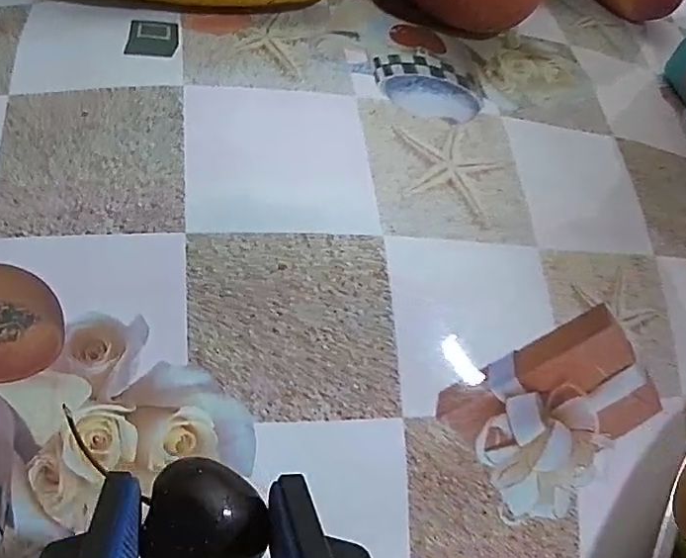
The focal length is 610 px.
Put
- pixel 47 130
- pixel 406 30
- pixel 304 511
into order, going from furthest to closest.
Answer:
pixel 406 30 → pixel 47 130 → pixel 304 511

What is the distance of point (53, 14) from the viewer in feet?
0.73

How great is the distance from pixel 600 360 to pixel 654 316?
4.2cm

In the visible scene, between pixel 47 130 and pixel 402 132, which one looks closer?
pixel 47 130

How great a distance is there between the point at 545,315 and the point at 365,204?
7.9 centimetres

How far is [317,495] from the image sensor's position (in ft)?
0.57

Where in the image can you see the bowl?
[671,513]

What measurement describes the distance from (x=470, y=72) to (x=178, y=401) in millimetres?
191

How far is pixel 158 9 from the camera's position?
0.769ft

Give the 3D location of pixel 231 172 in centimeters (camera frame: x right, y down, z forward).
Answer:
(-3.8, -3.7, 20.6)

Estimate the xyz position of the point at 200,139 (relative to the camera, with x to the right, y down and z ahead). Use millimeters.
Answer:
(-49, -50, 208)

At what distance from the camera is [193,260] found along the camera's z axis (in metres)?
0.19

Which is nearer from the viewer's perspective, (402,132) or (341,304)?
(341,304)

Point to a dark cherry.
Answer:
(204, 535)

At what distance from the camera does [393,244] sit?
0.21 m

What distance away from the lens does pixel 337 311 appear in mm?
197

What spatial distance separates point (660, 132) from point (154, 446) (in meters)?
0.29

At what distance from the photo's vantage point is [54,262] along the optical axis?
178mm

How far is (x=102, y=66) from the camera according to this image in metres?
0.21
